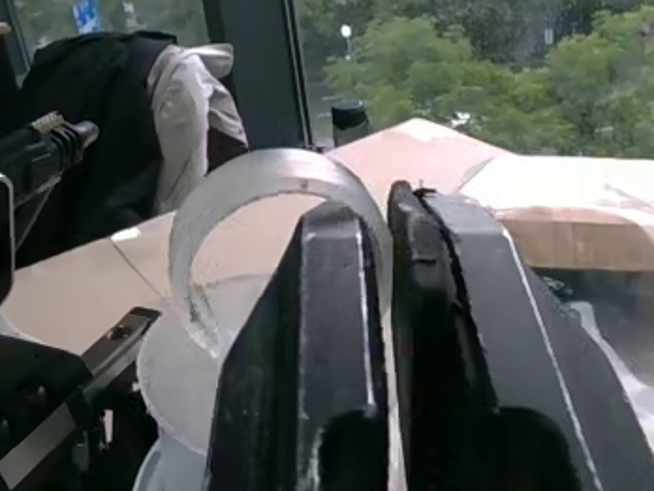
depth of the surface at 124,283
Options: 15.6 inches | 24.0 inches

24.0 inches

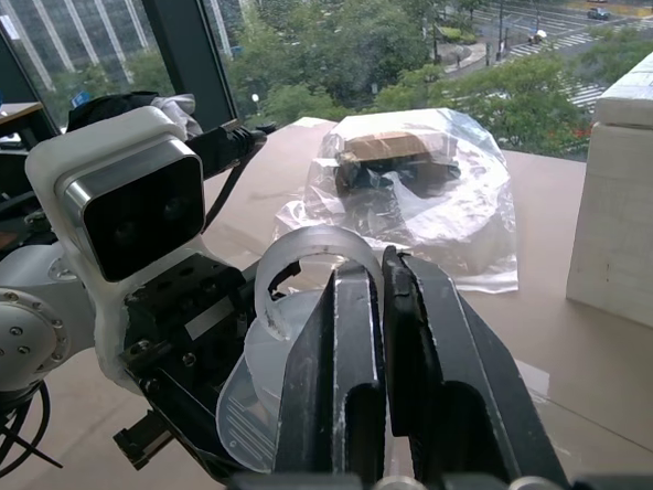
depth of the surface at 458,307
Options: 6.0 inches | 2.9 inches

2.9 inches

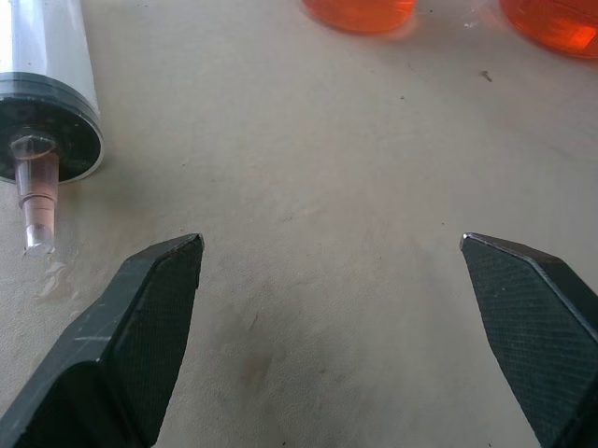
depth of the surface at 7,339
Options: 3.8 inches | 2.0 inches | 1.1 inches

3.8 inches

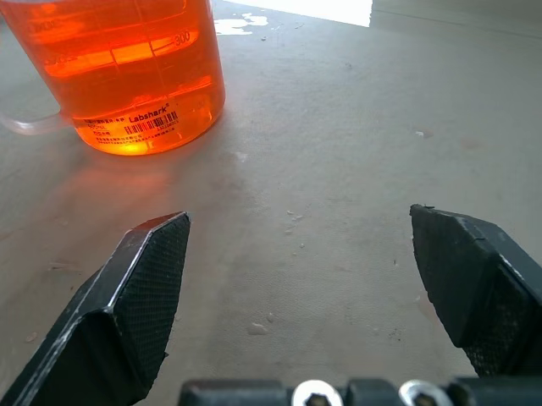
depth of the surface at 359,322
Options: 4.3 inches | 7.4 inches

4.3 inches

